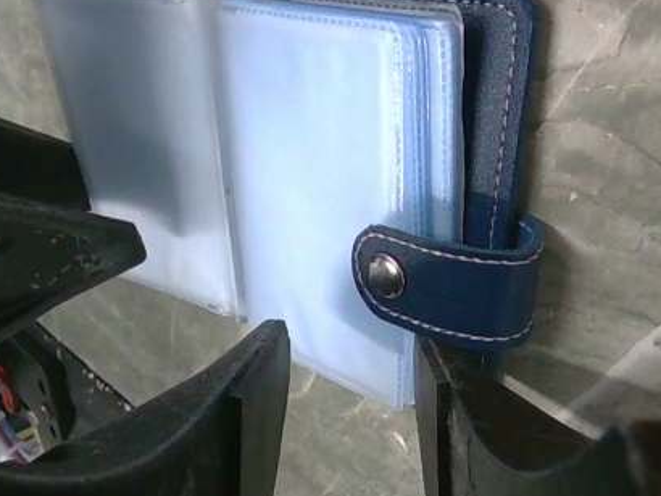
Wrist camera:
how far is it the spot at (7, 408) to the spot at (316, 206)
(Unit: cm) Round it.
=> 37 cm or so.
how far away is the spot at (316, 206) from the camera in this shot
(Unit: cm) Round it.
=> 15 cm.
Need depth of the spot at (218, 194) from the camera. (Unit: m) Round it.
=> I'd estimate 0.17 m.
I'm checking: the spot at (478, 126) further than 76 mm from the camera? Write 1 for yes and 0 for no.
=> 1
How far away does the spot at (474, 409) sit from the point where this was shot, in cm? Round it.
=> Maybe 9 cm.
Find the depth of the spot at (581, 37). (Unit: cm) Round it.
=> It's 11 cm away.
